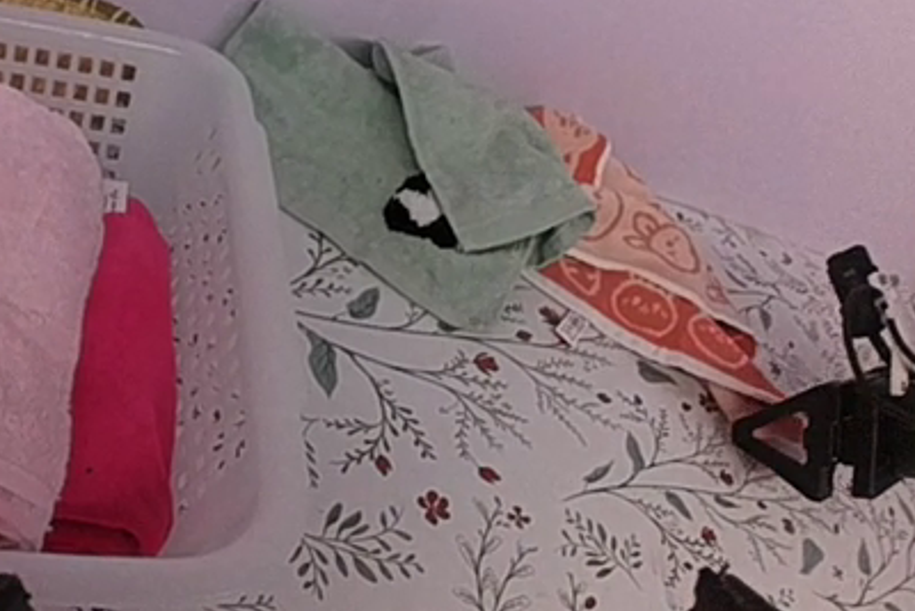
longest extent of the green towel seen at (351, 136) ... 256 mm
depth of the green towel seen at (351, 136) ... 506 mm
dist the basket seen at (156, 101) to the green towel seen at (351, 136) ... 173 mm
